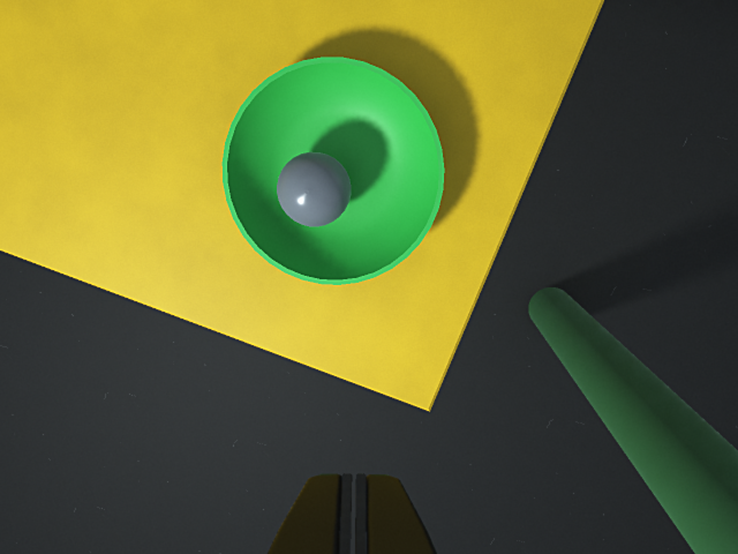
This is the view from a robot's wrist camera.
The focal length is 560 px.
TCP to the ball along tool axis: 215 mm
jaw tips to the bowl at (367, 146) forward along the tool axis: 260 mm
the spot at (42, 173) side relative to gripper (left/right): left
the bowl left/right from fingers: 5 mm to the right
closer_to_gripper the spot at (398, 361) or the spot at (286, 206): the spot at (286, 206)
